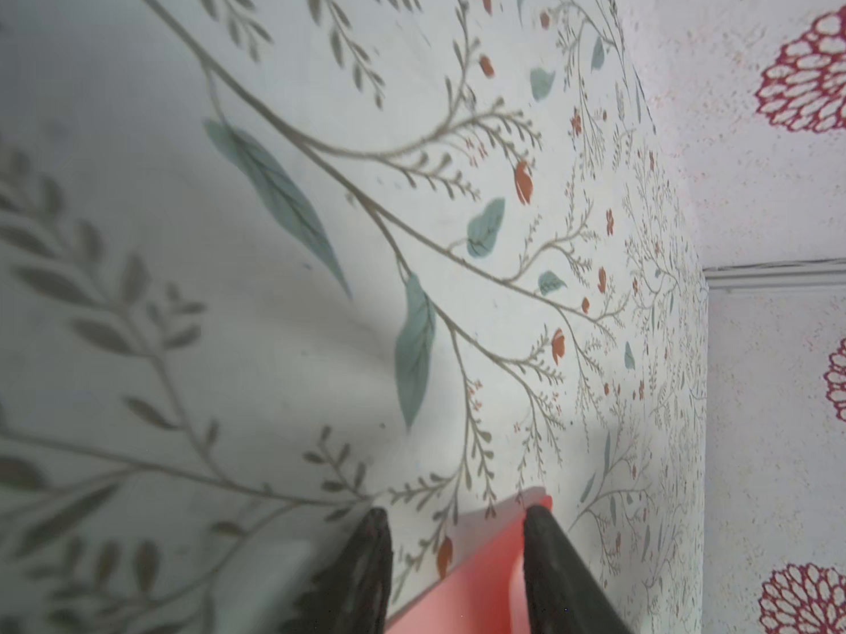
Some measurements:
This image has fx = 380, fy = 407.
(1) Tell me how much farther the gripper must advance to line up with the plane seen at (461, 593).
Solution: 12mm
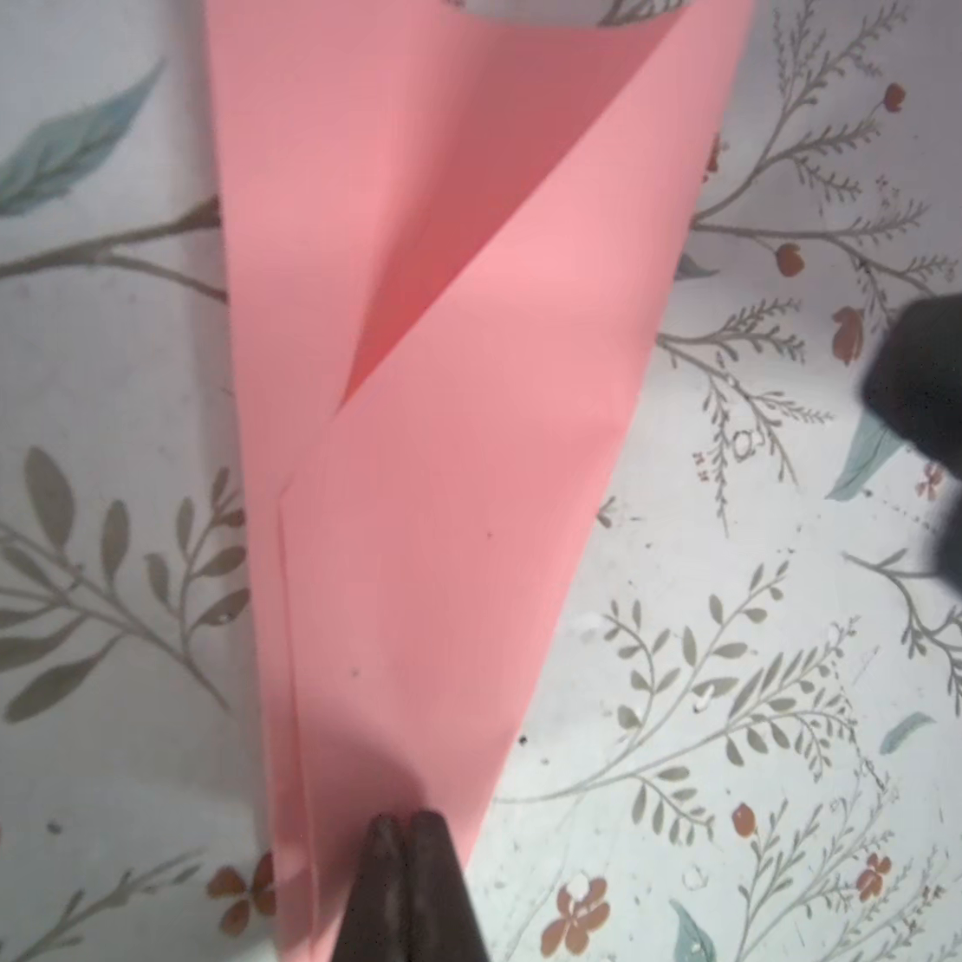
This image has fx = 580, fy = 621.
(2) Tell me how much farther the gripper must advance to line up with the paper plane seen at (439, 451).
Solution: 25mm
